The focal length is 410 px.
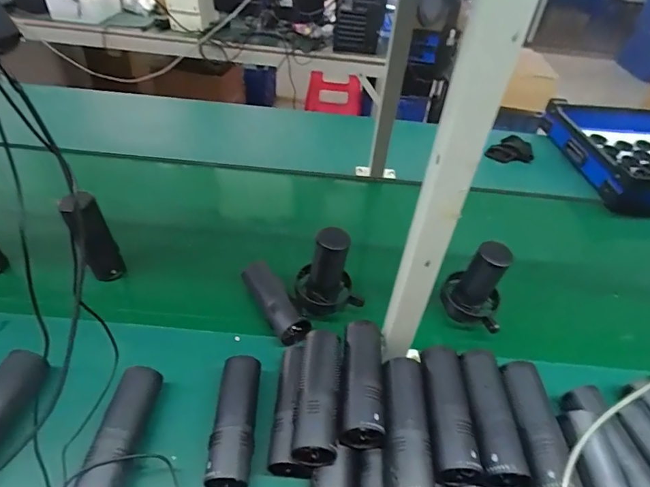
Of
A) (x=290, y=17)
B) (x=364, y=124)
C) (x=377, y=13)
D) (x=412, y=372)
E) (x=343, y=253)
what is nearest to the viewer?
(x=412, y=372)

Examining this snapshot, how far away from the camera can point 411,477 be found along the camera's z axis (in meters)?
0.447

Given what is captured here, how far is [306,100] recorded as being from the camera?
2816 millimetres

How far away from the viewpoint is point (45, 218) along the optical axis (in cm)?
78.8

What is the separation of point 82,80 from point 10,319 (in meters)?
1.476

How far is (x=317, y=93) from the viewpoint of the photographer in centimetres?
273.0

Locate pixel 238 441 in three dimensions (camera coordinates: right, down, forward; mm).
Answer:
(-108, 248, 512)

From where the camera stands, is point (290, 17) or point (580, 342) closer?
point (580, 342)

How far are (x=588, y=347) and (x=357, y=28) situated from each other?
1414 mm

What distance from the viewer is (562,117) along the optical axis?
129.1cm

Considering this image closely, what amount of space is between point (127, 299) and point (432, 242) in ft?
1.791

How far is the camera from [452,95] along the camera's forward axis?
0.363 meters

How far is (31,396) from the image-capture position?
1.750ft

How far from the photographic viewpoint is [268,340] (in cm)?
66.6

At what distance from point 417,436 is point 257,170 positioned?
2.681 feet

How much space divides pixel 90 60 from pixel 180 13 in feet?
2.236

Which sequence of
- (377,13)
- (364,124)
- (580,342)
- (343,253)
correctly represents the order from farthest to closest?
(377,13)
(364,124)
(580,342)
(343,253)

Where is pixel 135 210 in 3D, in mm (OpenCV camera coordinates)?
(-566, -100, 1229)

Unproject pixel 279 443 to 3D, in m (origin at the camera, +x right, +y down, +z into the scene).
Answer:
(-0.057, 0.246, 0.506)

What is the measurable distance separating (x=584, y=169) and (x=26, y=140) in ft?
4.796

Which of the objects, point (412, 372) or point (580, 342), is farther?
point (580, 342)

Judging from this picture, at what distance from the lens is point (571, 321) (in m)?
0.850

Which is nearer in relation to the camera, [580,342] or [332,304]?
[332,304]
